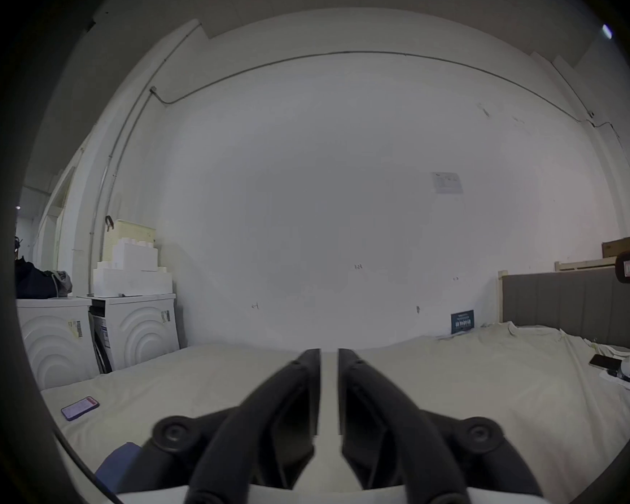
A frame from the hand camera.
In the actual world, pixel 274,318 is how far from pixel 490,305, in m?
around 1.410 m
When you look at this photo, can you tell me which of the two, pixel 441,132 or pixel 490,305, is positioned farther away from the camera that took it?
pixel 441,132
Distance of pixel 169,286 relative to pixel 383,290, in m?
around 1.431 m
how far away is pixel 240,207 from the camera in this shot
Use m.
around 1.320 m
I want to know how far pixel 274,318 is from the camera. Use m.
around 1.178 m
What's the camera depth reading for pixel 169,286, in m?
around 1.203 m
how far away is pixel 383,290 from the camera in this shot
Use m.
around 1.109 m
